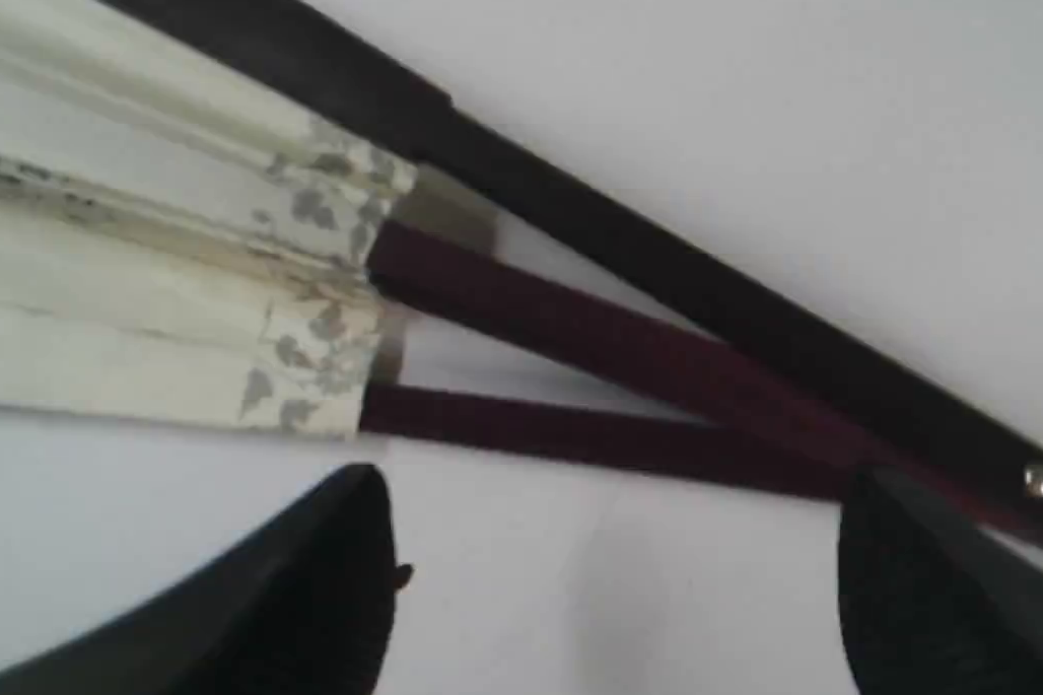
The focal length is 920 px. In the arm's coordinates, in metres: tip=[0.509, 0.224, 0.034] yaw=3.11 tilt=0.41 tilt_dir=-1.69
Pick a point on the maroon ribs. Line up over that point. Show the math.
Maroon ribs: at (606, 349)
Spot straight below the gripper: (602, 481)
Offset right in the image ≈ 0.000 m
Offset up in the image ≈ 0.024 m
Image right, in the arm's axes = (cos(yaw), sin(yaw)) = (cos(3.11), sin(3.11)) = (-1.000, 0.032)
Image up, in the arm's axes = (-sin(yaw), cos(yaw)) = (-0.032, -1.000)
Move = offset right × image right + offset up × image up = 0.000 × (-1.000, 0.032) + 0.024 × (-0.032, -1.000) = (-0.001, -0.024) m
Target = tip + move = (0.509, 0.224) + (-0.001, -0.024) = (0.508, 0.200) m
Distance to move = √((-0.001)² + (-0.024)²) = 0.024 m
Lined up before moving (within 0.02 m)? 0.024 ≥ 0.02, so no
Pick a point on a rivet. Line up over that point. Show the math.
Rivet: at (1038, 480)
Spot straight below the gripper: (602, 481)
Offset right in the image ≈ 0.069 m
Offset up in the image ≈ 0.004 m
Image right, in the arm's axes = (cos(yaw), sin(yaw)) = (cos(3.11), sin(3.11)) = (-1.000, 0.032)
Image up, in the arm's axes = (-sin(yaw), cos(yaw)) = (-0.032, -1.000)
Move = offset right × image right + offset up × image up = 0.069 × (-1.000, 0.032) + 0.004 × (-0.032, -1.000) = (-0.069, -0.002) m
Target = tip + move = (0.509, 0.224) + (-0.069, -0.002) = (0.440, 0.222) m
Distance to move = √((-0.069)² + (-0.002)²) = 0.069 m
Lined up before moving (within 0.02 m)? 0.069 ≥ 0.02, so no
